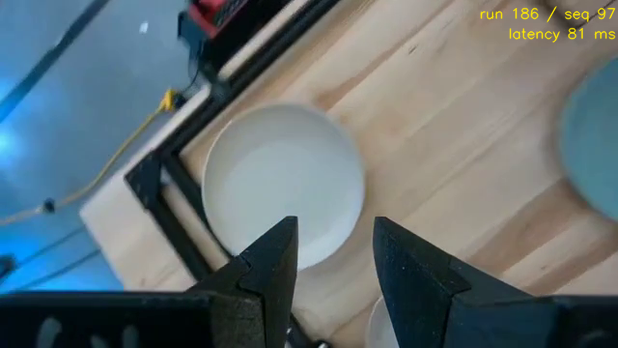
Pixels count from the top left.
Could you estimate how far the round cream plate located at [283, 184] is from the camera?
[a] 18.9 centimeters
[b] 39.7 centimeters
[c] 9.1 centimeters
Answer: b
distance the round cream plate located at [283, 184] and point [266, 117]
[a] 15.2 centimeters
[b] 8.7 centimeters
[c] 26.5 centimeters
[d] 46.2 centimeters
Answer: b
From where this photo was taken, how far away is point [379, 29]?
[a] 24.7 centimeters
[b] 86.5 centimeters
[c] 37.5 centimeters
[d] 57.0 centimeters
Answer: c
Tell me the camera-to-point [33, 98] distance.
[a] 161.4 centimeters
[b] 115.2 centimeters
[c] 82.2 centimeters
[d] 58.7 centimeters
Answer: a
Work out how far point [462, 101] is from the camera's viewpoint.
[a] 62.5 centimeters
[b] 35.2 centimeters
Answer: b
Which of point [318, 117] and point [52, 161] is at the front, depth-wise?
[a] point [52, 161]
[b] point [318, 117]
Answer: b
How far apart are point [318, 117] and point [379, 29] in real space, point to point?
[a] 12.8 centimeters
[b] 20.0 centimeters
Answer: a
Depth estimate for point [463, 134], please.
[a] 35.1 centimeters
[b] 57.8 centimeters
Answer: a
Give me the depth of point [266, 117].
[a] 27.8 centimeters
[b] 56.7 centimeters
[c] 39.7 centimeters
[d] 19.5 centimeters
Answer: c
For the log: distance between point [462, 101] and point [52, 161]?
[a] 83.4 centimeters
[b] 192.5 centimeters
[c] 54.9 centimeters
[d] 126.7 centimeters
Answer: b
